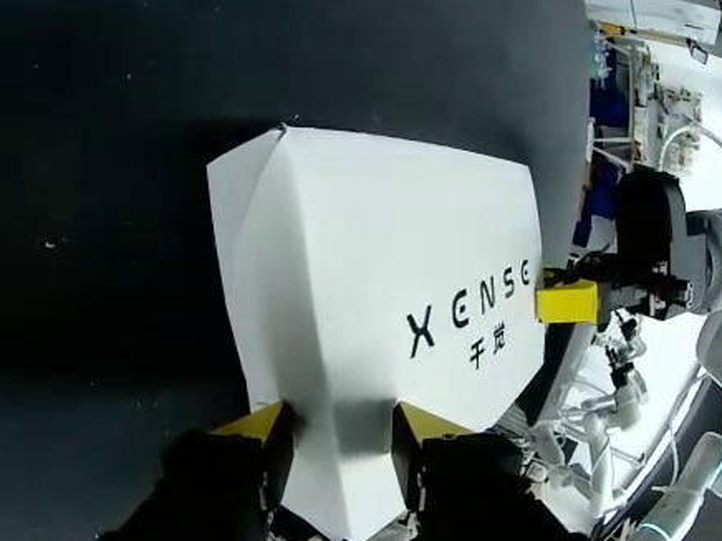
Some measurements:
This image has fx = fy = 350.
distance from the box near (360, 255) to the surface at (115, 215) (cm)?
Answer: Roughly 8.1 cm.
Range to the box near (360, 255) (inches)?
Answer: Approximately 3.8 in.
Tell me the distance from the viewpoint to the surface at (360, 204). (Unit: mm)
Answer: Depth: 96 mm.
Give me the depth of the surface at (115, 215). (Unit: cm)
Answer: 9.3 cm from the camera.
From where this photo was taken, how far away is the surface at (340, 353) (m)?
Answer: The camera is 0.093 m from the surface at (340, 353).
